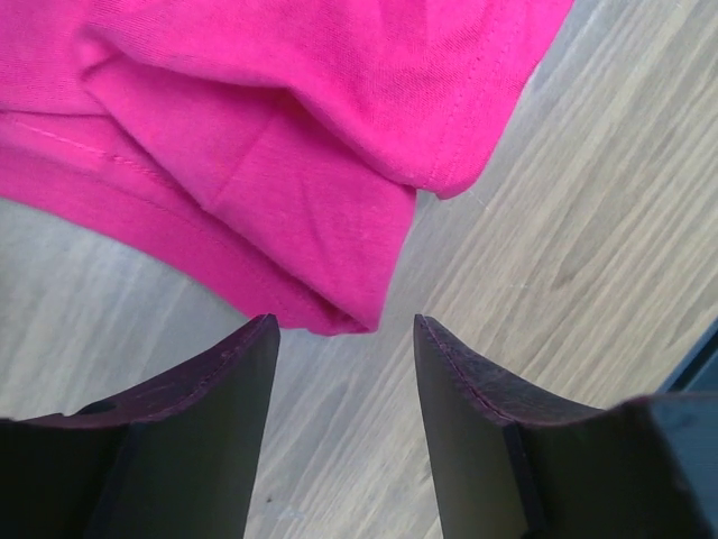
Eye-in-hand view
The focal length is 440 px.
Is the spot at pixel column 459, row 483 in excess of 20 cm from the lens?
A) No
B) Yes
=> A
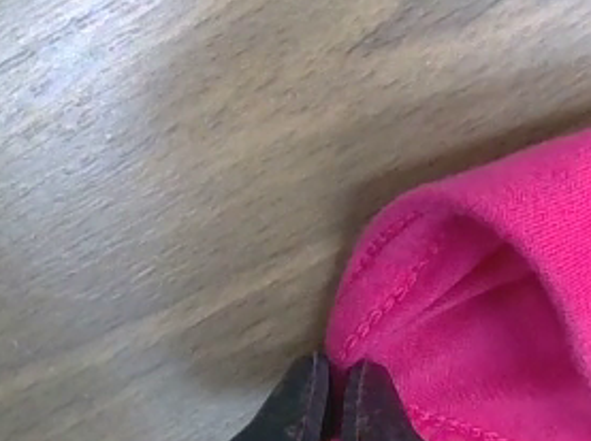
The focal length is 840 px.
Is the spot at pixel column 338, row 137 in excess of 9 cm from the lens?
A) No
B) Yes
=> B
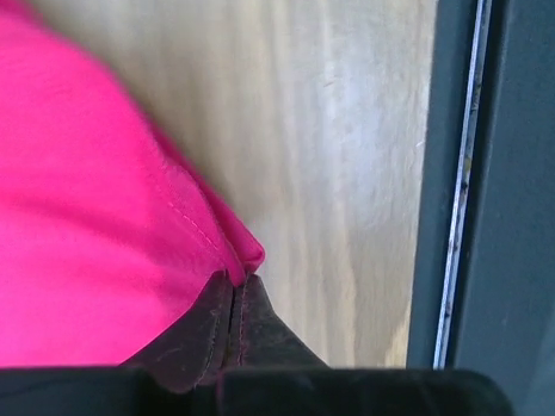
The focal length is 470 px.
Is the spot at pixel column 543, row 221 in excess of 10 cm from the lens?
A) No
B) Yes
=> B
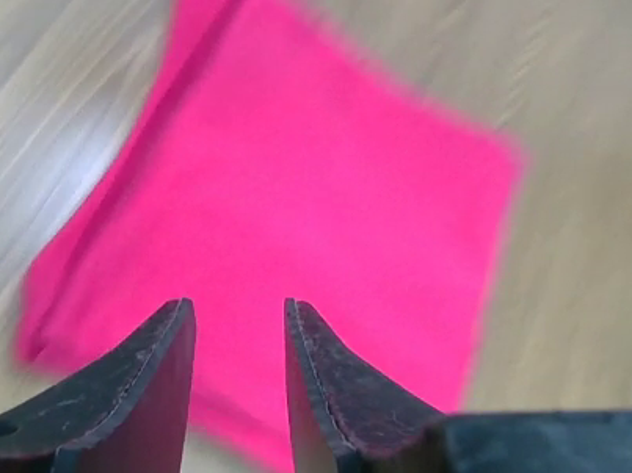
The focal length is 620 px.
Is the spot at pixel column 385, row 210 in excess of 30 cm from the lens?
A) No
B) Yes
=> B
